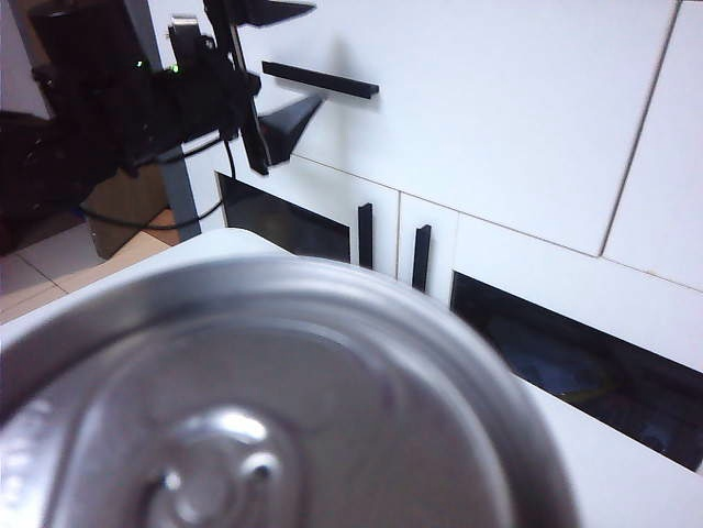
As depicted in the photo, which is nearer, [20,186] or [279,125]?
[20,186]

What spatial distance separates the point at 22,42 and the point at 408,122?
1858mm

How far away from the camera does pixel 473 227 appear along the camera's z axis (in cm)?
48.0

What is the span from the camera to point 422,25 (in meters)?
0.419

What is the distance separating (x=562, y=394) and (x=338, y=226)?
309 millimetres

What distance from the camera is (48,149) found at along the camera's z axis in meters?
0.308

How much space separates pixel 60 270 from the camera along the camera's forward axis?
1968 millimetres

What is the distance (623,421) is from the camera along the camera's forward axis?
1.560ft

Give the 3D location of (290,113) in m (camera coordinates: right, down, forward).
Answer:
(-0.063, -0.140, 0.472)

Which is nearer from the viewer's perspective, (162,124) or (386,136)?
(162,124)

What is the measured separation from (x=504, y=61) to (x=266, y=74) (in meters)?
0.274

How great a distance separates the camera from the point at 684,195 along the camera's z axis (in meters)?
0.351

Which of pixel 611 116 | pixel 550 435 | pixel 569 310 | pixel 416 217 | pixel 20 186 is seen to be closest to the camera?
pixel 20 186

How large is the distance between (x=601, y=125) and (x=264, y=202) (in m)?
0.447

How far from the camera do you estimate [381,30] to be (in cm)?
44.6

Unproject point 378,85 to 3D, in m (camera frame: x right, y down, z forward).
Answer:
(0.020, -0.168, 0.474)

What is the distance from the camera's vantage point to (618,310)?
42.4 centimetres

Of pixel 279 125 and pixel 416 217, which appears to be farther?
pixel 416 217

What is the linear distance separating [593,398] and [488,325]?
11.9 centimetres

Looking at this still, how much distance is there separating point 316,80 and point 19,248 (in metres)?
2.108

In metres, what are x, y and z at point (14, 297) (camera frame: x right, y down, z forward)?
(-1.249, 0.128, 1.827)

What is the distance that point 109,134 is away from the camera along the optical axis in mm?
334

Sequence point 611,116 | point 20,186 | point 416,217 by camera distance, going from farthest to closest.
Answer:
point 416,217
point 611,116
point 20,186
